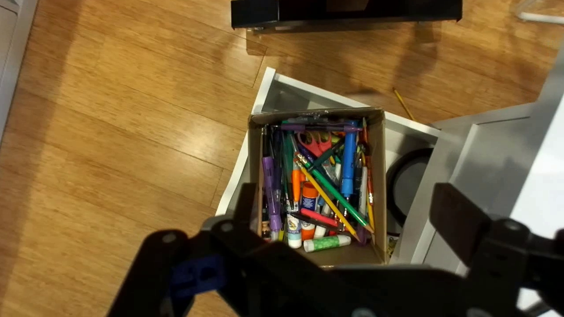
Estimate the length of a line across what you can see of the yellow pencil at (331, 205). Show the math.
Physical size ≈ 15.5 cm
Endpoints: (297, 162), (359, 241)
Size in pixels = √((359 - 297)² + (241 - 162)²) = 100 px
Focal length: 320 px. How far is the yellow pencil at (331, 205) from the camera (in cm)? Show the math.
Distance = focal length · physical size / size in pixels = 320 · 15.5 / 100 = 49.6 cm
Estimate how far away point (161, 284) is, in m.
0.087
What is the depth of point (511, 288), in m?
0.079
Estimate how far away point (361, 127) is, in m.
0.519
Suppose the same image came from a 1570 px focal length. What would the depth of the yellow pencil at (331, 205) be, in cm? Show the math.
Distance = focal length · physical size / size in pixels = 1570 · 15.5 / 100 = 243.3 cm
